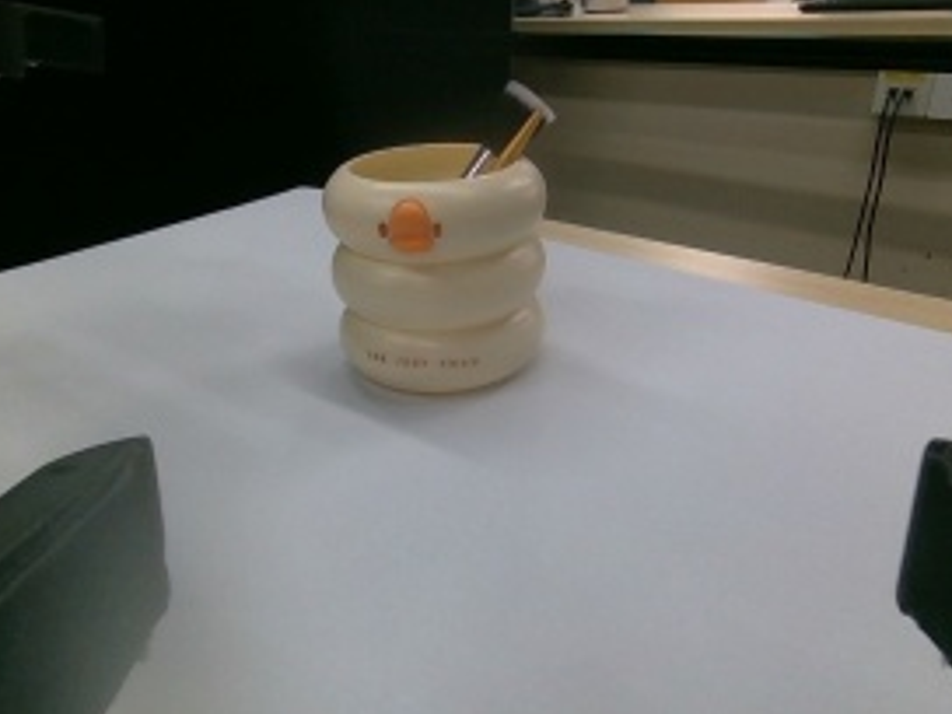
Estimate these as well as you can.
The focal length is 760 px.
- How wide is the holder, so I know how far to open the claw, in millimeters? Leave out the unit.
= 94
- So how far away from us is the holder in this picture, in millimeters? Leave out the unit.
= 325
